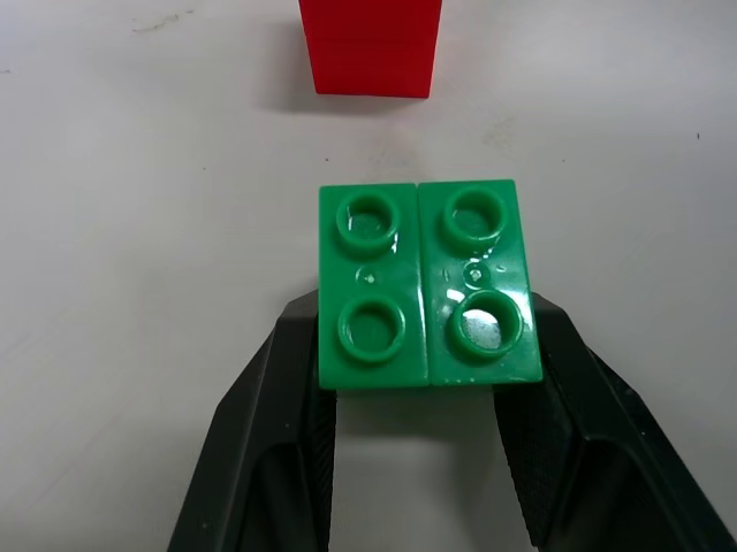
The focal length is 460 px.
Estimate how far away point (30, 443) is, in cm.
9.3
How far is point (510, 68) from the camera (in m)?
0.123
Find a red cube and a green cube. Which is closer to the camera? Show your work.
Red cube: pixel (371, 47), depth ≈ 10.4 cm
Green cube: pixel (426, 284), depth ≈ 7.4 cm
Compare the depths: 7.4 < 10.4
Answer: green cube
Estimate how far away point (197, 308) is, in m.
0.101
